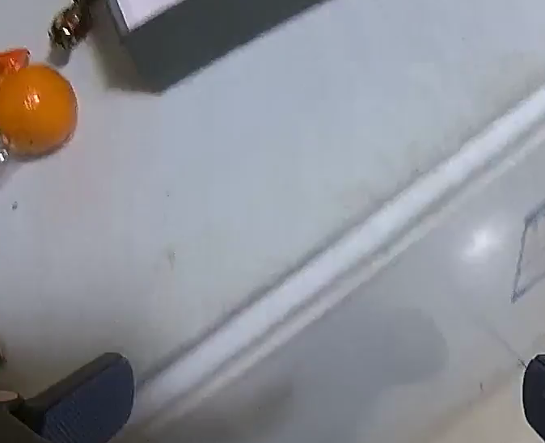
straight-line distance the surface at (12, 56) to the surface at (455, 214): 0.26 metres
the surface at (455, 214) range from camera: 0.26 metres
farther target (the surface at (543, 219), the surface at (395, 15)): the surface at (543, 219)
